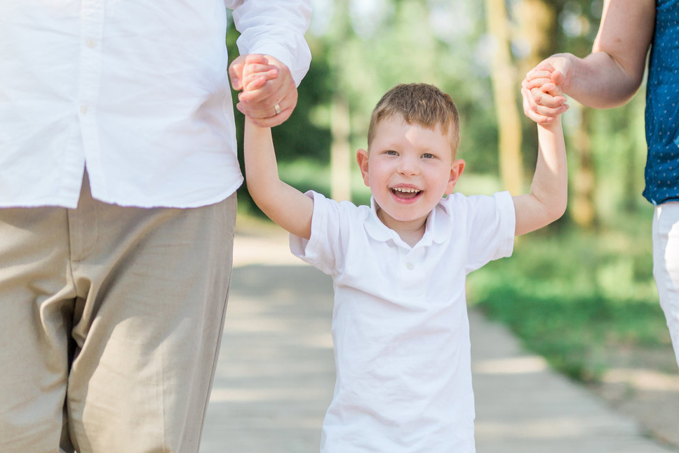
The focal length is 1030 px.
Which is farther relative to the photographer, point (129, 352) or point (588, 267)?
point (588, 267)

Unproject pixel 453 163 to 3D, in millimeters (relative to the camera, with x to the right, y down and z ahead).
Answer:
(276, -153, 2470)

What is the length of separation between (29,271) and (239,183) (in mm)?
460

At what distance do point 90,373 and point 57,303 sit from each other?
16 cm

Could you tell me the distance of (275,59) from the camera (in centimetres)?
208

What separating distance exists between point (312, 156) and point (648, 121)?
34.2 m

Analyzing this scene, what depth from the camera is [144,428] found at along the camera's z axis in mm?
2064

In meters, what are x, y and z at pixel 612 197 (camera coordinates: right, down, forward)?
(9.74, -1.03, 36.03)

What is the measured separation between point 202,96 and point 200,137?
81 mm

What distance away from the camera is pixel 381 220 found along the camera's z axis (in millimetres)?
2474

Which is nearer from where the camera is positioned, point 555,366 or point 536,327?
point 555,366

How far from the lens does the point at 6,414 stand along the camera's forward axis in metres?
2.02

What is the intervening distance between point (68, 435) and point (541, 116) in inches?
49.3

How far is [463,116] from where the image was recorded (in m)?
32.6

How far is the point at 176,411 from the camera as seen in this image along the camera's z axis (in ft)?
6.83

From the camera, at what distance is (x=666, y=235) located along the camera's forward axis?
2.42 m

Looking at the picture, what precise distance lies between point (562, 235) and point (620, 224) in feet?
30.6

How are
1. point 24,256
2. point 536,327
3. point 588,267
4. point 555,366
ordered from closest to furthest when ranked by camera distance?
1. point 24,256
2. point 555,366
3. point 536,327
4. point 588,267

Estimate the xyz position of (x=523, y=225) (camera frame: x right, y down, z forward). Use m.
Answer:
(0.46, 0.00, 2.52)

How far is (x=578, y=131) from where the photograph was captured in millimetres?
18432

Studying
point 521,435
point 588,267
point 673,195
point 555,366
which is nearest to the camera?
point 673,195

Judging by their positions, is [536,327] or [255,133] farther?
[536,327]

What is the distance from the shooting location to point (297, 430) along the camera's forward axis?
5235 millimetres
